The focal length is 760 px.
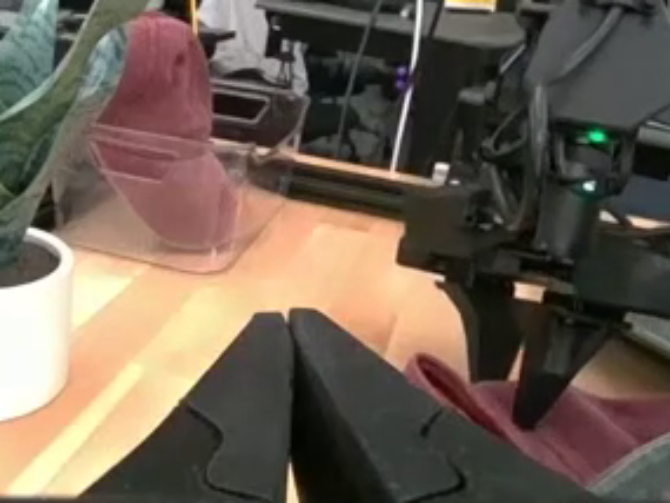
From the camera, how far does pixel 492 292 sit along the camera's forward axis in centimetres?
45.7

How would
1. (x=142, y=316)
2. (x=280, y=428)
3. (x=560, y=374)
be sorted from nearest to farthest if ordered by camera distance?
1. (x=280, y=428)
2. (x=560, y=374)
3. (x=142, y=316)

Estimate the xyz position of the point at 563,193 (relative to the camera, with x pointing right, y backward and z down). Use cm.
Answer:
(10.3, -37.1, -2.7)

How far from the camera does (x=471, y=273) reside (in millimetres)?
436

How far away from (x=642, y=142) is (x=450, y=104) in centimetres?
25.6

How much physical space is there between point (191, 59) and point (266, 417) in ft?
1.78

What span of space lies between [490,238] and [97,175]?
30.1 centimetres

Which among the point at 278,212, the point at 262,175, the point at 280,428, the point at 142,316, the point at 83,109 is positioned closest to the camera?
the point at 280,428

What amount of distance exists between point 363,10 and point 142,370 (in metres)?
0.90

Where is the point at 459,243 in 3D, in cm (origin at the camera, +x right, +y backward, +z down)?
(6.2, -41.1, -0.5)

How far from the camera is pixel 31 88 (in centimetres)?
34.7

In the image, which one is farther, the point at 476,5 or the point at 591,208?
the point at 476,5

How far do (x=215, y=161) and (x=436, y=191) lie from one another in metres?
0.18

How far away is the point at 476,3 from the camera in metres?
1.25

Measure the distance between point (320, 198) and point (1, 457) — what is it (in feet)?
1.54

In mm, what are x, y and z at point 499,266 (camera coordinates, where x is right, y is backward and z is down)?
(81, -405, 7)

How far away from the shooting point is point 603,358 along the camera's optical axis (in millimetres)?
566

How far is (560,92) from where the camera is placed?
36.6 centimetres

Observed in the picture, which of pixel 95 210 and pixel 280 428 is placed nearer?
pixel 280 428

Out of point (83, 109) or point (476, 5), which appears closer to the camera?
point (83, 109)

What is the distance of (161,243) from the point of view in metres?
0.57

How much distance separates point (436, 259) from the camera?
0.45m

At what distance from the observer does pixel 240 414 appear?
7.2 cm
